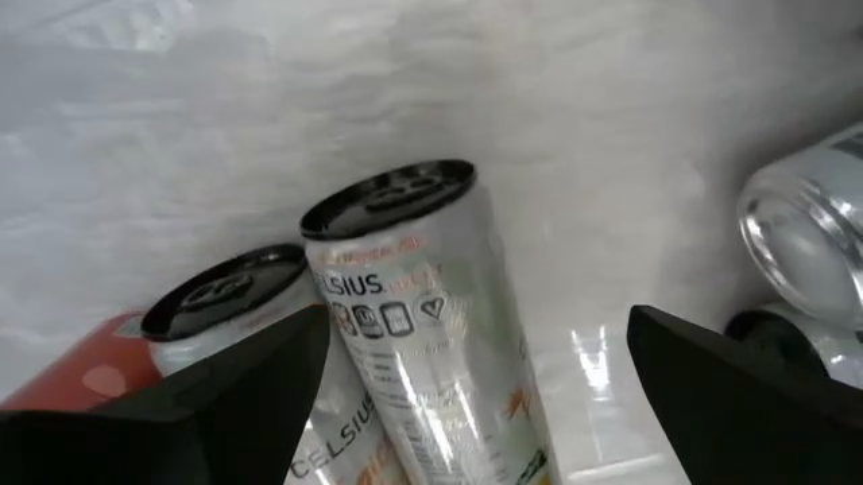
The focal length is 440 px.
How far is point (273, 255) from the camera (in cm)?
15.8
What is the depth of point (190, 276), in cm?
17.2
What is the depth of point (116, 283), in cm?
17.3
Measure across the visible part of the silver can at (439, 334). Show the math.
Real size ~ 5.1 cm
Opposite edges: (352, 358), (516, 314)
Size in pixels = sqrt((516 - 352)**2 + (358 - 314)**2) = 170 px
